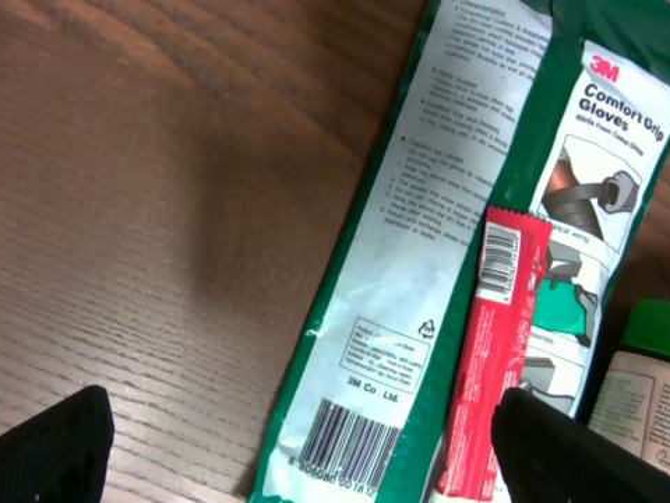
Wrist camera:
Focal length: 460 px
Operator: Cropping in from just one edge, from which edge, bottom or top, would the black printed barcode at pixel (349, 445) survive longer than the green pack?
Robot: Top
Operator: With the camera turned upside down around its lens axis, which side of the green pack would the black printed barcode be on, left or right?
Robot: Right
Operator: Working right-to-left across the frame, which of the green pack and the black printed barcode gets handled last, the green pack or the black printed barcode?
Robot: The black printed barcode
